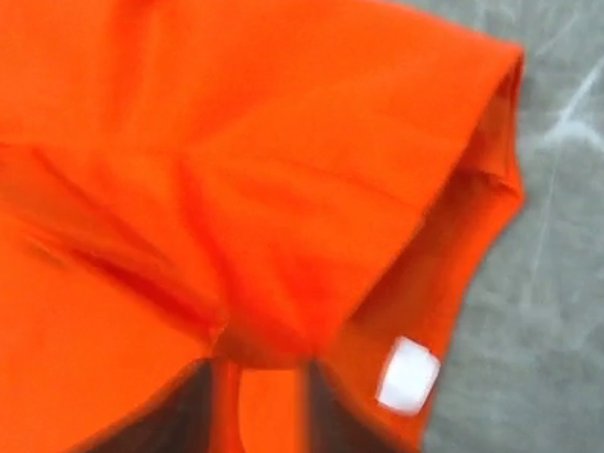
What's the white label's width?

19 millimeters

How far does the white label extend at its longest?
1: 27 millimeters 2: 14 millimeters

1: 27 millimeters

